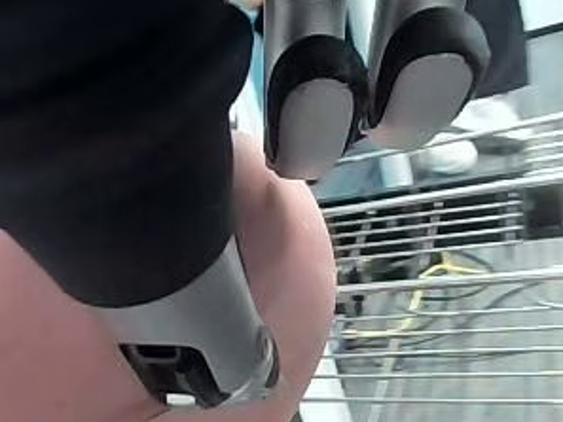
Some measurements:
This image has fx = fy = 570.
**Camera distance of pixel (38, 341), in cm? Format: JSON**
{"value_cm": 9.2}

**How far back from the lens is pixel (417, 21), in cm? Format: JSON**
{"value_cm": 13.0}

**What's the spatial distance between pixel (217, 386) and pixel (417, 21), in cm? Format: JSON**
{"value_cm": 8.7}

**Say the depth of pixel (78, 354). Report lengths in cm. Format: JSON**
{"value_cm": 9.3}

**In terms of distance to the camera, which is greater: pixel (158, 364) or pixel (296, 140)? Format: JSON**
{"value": "pixel (296, 140)"}

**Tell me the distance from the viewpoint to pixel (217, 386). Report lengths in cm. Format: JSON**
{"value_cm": 9.7}

